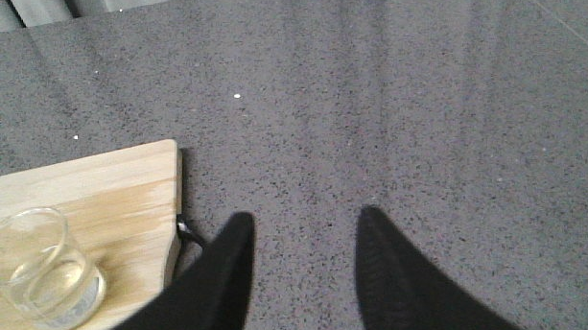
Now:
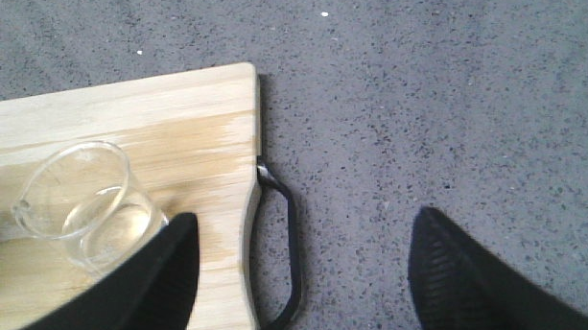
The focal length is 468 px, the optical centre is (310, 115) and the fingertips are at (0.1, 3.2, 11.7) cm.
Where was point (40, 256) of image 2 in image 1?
out of view
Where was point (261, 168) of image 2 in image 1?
[180, 224]
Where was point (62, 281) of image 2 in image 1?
out of view
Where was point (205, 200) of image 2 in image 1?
[132, 254]
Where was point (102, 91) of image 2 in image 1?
[40, 172]
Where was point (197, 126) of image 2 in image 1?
[125, 194]
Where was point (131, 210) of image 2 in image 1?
[68, 265]
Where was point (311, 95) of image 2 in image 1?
[225, 162]
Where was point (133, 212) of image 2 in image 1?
[69, 267]
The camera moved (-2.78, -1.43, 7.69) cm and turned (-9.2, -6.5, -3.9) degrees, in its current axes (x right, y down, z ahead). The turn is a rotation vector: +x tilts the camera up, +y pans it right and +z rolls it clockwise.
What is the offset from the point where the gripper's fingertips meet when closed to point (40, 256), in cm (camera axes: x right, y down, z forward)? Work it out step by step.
Match in image 1: out of view, so can't triangulate
Depth by eye ≈ 25.0 cm
Right of the camera ≈ -14.2 cm
Down from the camera ≈ 7.4 cm
Offset = (right, down, depth) − fingertips = (-14.2, 7.4, 25.0) − (0.1, 3.2, 11.7) = (-14.3, 4.2, 13.3) cm
Would closing now pinch that exact spot? no
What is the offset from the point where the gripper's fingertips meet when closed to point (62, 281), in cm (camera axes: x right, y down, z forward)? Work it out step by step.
Match in image 1: out of view, so can't triangulate
Depth by eye ≈ 23.9 cm
Right of the camera ≈ -12.5 cm
Down from the camera ≈ 8.4 cm
Offset = (right, down, depth) − fingertips = (-12.5, 8.4, 23.9) − (0.1, 3.2, 11.7) = (-12.6, 5.2, 12.2) cm
Would closing now pinch that exact spot? no
